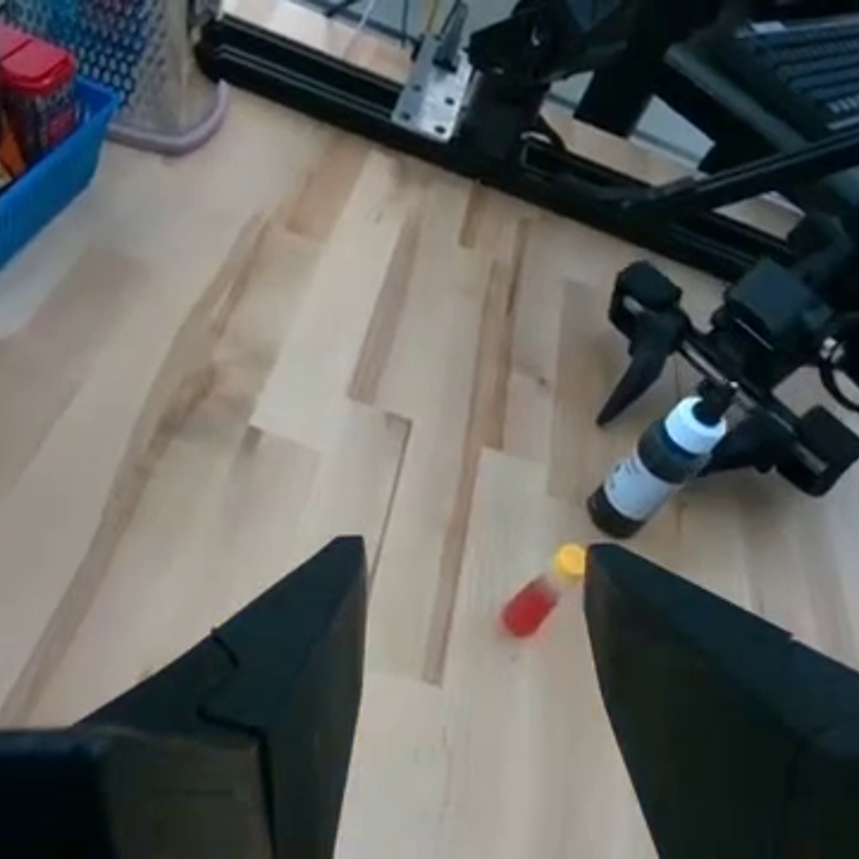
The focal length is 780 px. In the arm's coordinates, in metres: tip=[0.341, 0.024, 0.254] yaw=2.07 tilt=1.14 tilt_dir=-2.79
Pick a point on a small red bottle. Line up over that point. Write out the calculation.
Small red bottle: at (528, 604)
Where the gripper would land: below the picture
Offset right in the picture ≈ 0.119 m
Offset up in the picture ≈ 0.143 m
Picture right, in the arm's axes = (cos(yaw), sin(yaw)) = (cos(2.07), sin(2.07)) = (-0.479, 0.878)
Picture up, in the arm's axes = (-sin(yaw), cos(yaw)) = (-0.878, -0.479)
Move = offset right × picture right + offset up × picture up = 0.119 × (-0.479, 0.878) + 0.143 × (-0.878, -0.479) = (-0.183, 0.036) m
Target = tip + move = (0.341, 0.024) + (-0.183, 0.036) = (0.158, 0.060) m
Length of the move = √((-0.183)² + 0.036²) = 0.187 m
Already lined up (within 0.02 m)? 0.187 ≥ 0.02, so no
